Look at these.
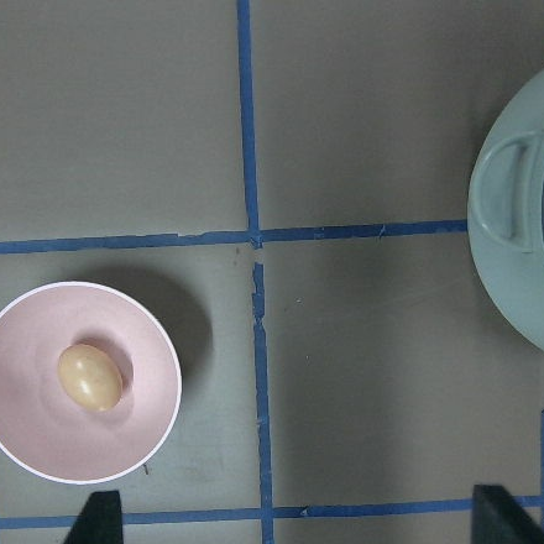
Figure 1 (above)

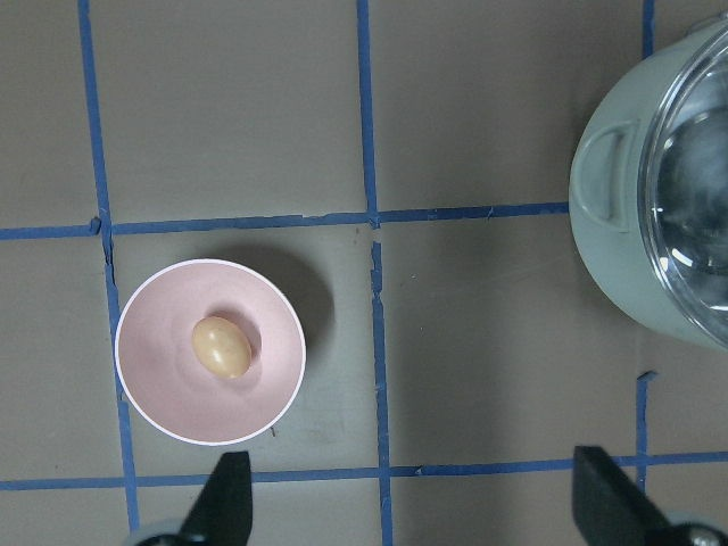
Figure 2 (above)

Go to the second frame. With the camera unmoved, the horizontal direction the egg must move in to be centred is right.
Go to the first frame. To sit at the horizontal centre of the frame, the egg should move right.
